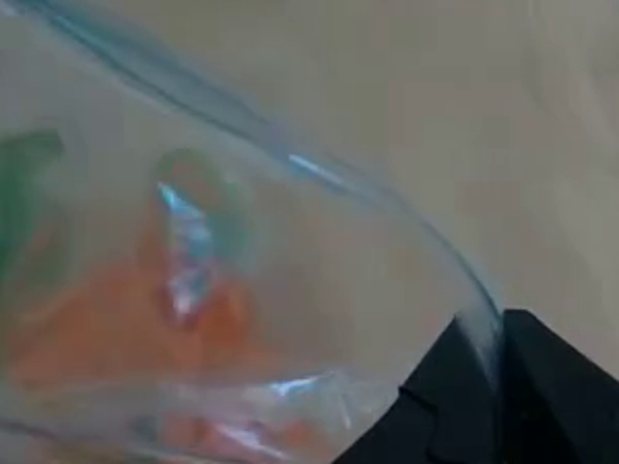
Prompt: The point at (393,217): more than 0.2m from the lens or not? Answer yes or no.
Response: yes

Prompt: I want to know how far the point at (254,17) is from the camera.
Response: roughly 32.3cm

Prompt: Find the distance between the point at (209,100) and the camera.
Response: roughly 31.8cm

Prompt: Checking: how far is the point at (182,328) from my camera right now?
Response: roughly 30.1cm

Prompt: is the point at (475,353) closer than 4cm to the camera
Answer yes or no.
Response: no

